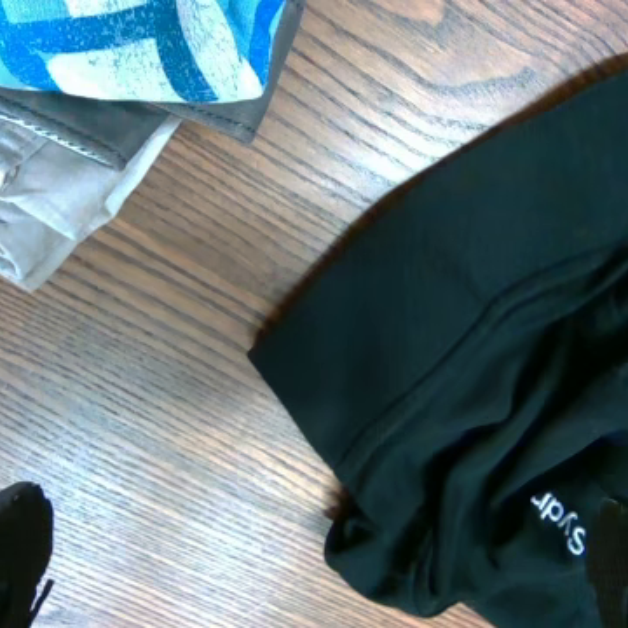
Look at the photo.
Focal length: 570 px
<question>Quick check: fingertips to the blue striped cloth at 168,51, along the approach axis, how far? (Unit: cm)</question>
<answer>Approximately 6 centimeters</answer>
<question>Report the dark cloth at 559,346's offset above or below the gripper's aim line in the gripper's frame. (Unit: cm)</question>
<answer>3 centimeters down</answer>
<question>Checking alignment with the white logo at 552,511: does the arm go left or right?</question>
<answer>Right</answer>
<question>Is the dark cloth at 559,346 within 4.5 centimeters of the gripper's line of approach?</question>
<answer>No</answer>
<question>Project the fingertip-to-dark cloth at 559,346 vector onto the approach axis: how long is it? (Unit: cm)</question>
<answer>Approximately 12 centimeters</answer>
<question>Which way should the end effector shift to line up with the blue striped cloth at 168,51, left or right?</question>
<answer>Left</answer>
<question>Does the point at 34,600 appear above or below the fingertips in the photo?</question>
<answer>Below</answer>
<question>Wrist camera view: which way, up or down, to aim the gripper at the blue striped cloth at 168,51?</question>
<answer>Up</answer>
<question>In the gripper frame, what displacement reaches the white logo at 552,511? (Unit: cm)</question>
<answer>8 centimeters right, 8 centimeters down, 8 centimeters forward</answer>
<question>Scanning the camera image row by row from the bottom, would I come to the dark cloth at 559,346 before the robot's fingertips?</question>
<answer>No</answer>
